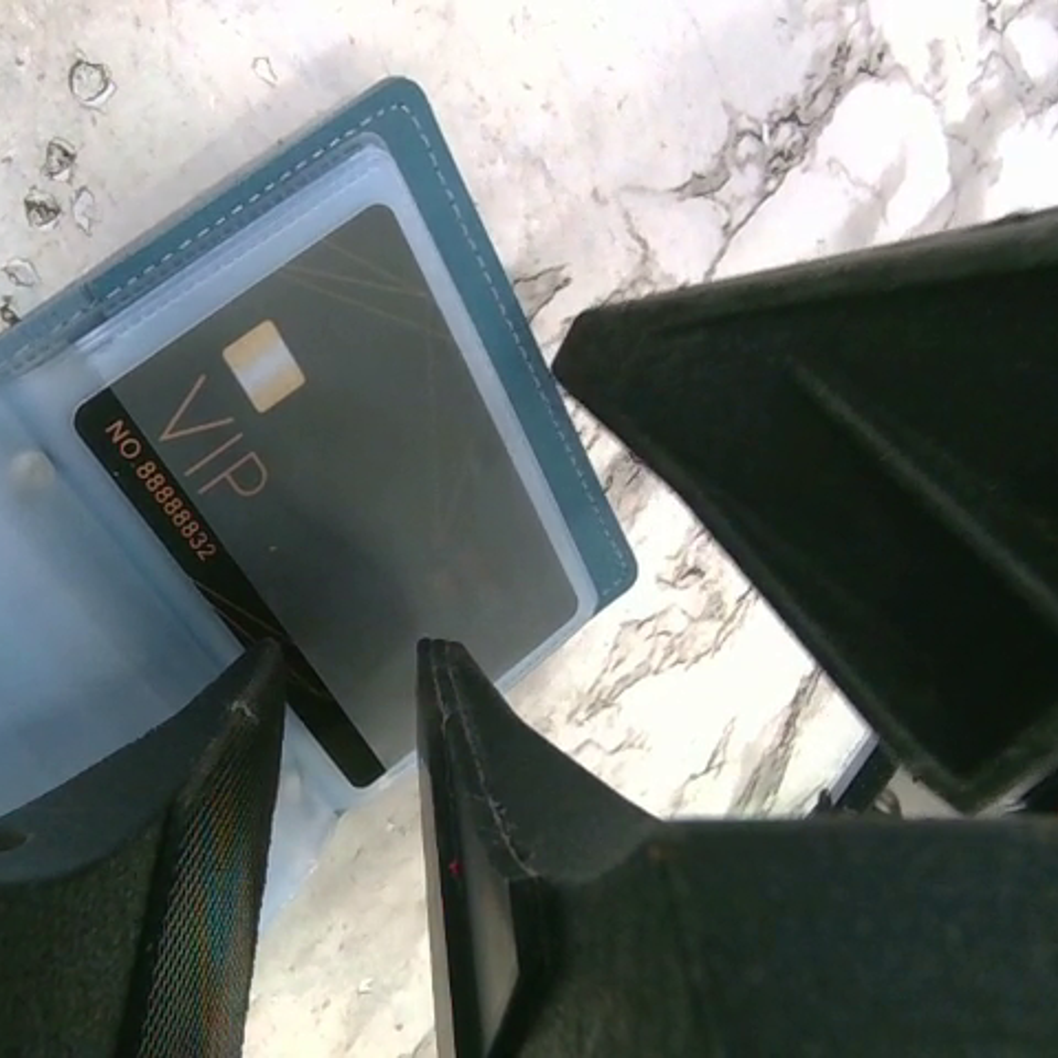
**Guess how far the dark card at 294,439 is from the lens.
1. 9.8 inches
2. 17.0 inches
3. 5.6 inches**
3

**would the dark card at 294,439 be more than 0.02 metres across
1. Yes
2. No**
1

